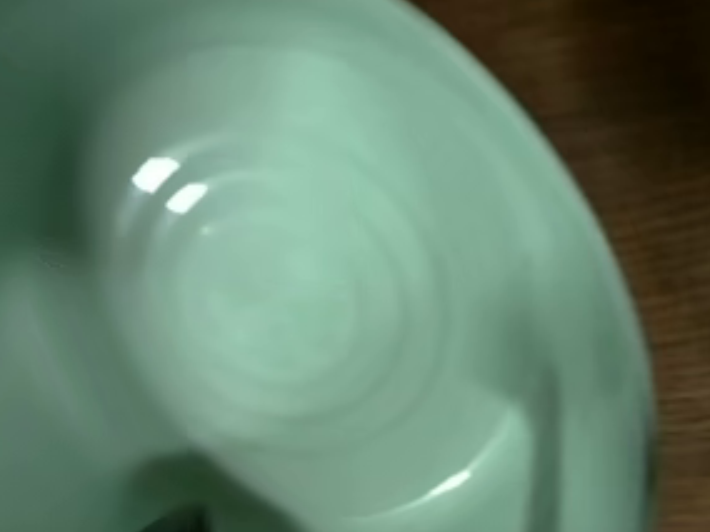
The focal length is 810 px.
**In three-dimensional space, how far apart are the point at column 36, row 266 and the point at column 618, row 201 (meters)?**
0.094m or so.

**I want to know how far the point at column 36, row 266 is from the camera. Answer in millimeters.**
The depth is 142mm.

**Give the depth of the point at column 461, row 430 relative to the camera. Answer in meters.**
Estimated at 0.137m.

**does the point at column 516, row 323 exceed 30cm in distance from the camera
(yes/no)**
no

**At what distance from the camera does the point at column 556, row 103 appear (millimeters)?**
I'd say 116mm.

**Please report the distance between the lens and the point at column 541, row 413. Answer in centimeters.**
Maybe 12.8cm.

